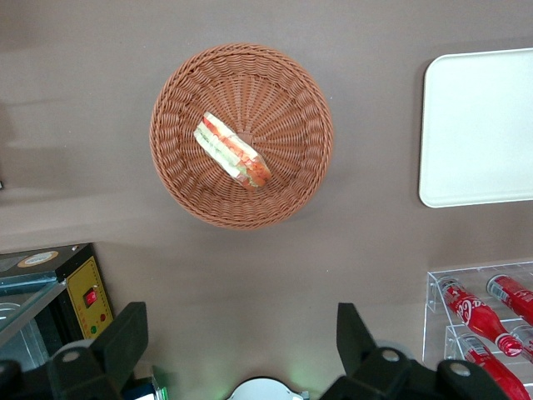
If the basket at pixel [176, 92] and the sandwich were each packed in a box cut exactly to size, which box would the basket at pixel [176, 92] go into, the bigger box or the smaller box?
the bigger box
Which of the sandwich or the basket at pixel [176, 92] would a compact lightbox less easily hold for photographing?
the basket
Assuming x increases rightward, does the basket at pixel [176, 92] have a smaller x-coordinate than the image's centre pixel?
yes
